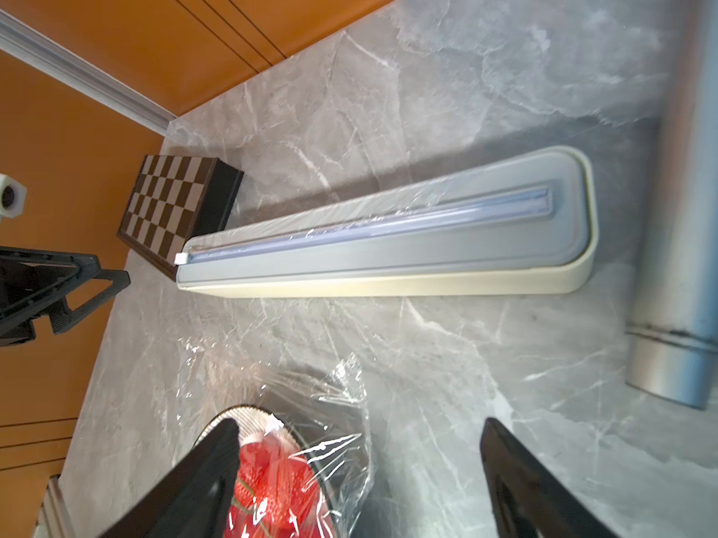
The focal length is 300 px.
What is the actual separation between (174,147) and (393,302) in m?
0.610

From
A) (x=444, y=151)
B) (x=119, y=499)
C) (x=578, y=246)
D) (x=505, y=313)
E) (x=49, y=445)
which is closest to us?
(x=578, y=246)

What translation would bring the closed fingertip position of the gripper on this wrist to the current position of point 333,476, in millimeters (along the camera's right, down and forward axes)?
(-20, 98, 136)

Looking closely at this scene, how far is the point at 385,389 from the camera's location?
0.731ft

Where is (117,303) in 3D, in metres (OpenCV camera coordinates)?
(-0.487, 0.064, 0.608)

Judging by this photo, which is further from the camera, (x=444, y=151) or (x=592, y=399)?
(x=444, y=151)

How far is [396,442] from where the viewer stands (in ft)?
0.687

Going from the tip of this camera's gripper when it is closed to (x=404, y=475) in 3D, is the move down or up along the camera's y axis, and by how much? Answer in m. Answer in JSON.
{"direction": "down", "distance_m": 0.078}

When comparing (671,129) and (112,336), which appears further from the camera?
(112,336)

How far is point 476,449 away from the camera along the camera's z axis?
0.180m

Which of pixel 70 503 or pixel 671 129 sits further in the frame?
pixel 70 503

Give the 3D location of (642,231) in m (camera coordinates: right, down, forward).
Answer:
(0.148, -0.019, 0.157)

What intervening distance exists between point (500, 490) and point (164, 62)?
71.0 cm

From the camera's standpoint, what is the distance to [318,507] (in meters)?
0.194

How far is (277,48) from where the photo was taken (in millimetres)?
448

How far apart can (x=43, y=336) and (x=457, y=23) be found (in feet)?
2.658

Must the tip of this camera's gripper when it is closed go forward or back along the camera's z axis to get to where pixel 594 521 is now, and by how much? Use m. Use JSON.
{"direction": "back", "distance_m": 0.036}

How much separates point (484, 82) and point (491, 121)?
0.115ft

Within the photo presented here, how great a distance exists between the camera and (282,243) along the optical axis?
0.749 feet

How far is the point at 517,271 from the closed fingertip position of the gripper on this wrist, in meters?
0.096

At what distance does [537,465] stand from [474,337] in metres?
0.125

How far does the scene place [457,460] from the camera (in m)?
0.185

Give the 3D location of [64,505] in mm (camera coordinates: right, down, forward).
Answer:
(-514, 385, 533)

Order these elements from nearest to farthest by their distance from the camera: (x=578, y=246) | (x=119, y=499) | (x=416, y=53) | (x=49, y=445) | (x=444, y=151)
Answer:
(x=578, y=246)
(x=444, y=151)
(x=416, y=53)
(x=119, y=499)
(x=49, y=445)

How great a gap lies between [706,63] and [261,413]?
315 millimetres

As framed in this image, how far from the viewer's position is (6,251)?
22.8 centimetres

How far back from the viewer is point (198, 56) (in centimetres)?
49.9
